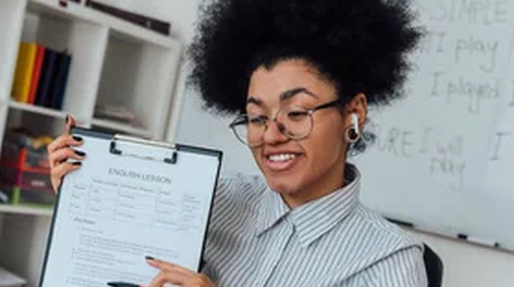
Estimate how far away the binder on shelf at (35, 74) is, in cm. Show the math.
Endpoints: (41, 45), (30, 103)
Real span ≈ 21.2 cm
Apparent span = √((41 − 30)² + (103 − 45)²) = 59 px
Focal length ≈ 760 px
Depth = focal length × real span ÷ apparent span = 760 × 21.2 ÷ 59 = 273.1 cm
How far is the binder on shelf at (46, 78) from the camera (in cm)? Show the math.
Endpoints: (51, 48), (41, 106)
Real span ≈ 21.2 cm
Apparent span = √((51 − 41)² + (106 − 48)²) = 59 px
Depth = focal length × real span ÷ apparent span = 760 × 21.2 ÷ 59 = 273.1 cm
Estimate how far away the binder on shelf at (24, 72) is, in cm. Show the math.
Endpoints: (27, 42), (22, 103)
Real span ≈ 21.6 cm
Apparent span = √((27 − 22)² + (103 − 42)²) = 61 px
Depth = focal length × real span ÷ apparent span = 760 × 21.6 ÷ 61 = 269.1 cm
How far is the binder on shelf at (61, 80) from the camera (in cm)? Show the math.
Endpoints: (65, 52), (56, 109)
Real span ≈ 21.5 cm
Apparent span = √((65 − 56)² + (109 − 52)²) = 58 px
Depth = focal length × real span ÷ apparent span = 760 × 21.5 ÷ 58 = 281.7 cm
